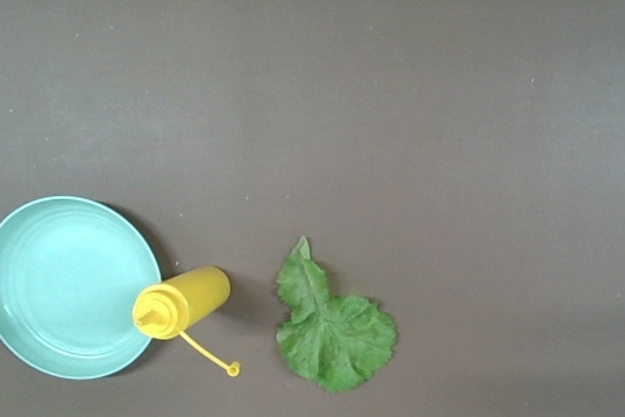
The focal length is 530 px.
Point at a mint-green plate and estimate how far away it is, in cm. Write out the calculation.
Position in the image: (66, 266)
Edges: (52, 374), (83, 200)
Size in the image = sqrt((83 - 52)^2 + (374 - 200)^2) = 177 px
Physical size ≈ 19.6 cm
Depth = focal length * physical size / size in the image = 530 * 19.6 / 177 = 58.7 cm
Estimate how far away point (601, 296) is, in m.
0.563
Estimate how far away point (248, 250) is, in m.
0.570
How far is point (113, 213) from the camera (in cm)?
54.0
